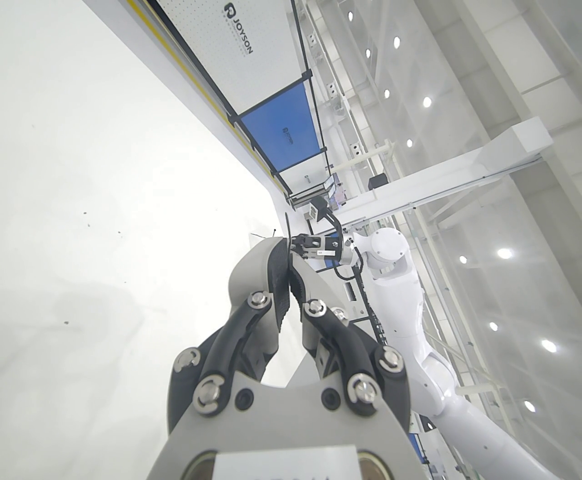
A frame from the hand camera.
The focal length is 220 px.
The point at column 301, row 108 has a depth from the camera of two hundred thirty-seven centimetres.
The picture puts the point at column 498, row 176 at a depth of three hundred centimetres.
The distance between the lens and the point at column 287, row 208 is three hundred sixty-two centimetres.
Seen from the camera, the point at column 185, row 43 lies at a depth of one hundred sixty-four centimetres.
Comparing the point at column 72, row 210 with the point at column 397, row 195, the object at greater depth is the point at column 397, row 195.
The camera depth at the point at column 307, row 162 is three hundred twenty-five centimetres.
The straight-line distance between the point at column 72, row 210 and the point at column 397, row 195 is four hundred twenty-nine centimetres.
